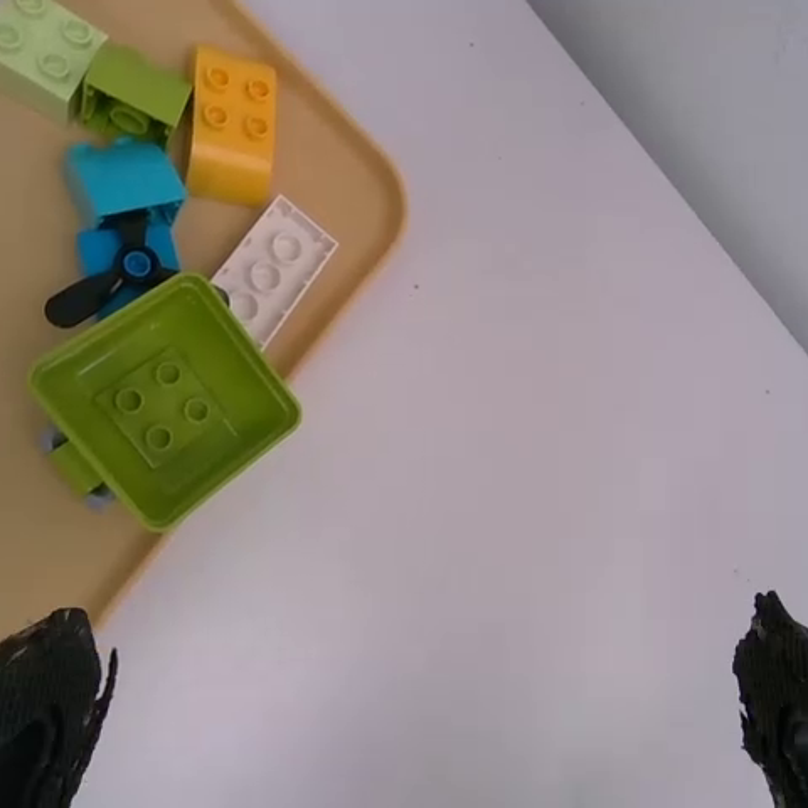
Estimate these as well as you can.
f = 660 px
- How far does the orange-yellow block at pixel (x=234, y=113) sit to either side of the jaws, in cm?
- Left by 7.1 cm.
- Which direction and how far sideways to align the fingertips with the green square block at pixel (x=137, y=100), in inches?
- Left by 3.9 in.
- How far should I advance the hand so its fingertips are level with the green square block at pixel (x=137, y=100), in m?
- 0.187 m.
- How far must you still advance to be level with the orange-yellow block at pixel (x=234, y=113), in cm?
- 21.6 cm.
